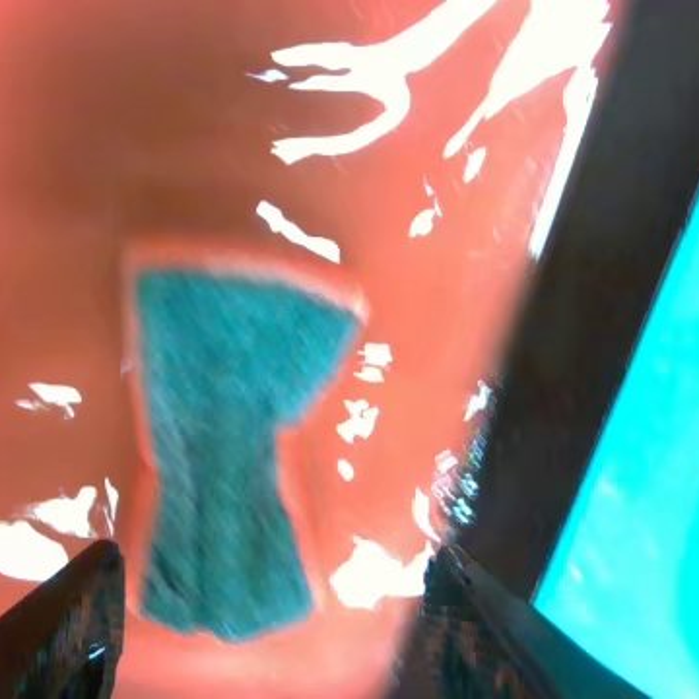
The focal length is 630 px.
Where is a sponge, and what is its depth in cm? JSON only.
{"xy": [243, 336], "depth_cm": 12.9}
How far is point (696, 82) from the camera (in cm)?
13.8
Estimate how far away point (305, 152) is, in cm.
14.2
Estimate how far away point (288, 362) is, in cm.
13.2
